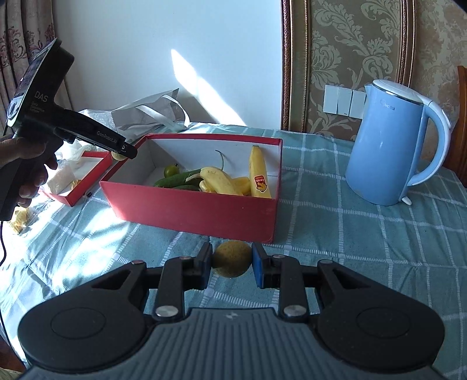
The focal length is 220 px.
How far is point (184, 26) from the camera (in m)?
0.618
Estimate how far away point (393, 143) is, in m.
0.303
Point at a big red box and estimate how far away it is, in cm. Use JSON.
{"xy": [190, 205], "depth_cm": 31.4}
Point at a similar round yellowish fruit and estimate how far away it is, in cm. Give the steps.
Position in the image: (233, 259)
Edge pixels: (231, 278), (233, 240)
Span in pixels = √((233 − 231)² + (278 − 240)²) = 38 px
True span ≈ 2.4 cm
Distance from the camera = focal length × true span ÷ span in pixels = 220 × 2.4 ÷ 38 = 13.9 cm
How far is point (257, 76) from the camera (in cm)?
68.3
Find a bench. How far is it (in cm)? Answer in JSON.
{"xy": [365, 248], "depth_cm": 30.8}
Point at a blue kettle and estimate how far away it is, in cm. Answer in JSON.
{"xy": [391, 146], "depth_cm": 30.9}
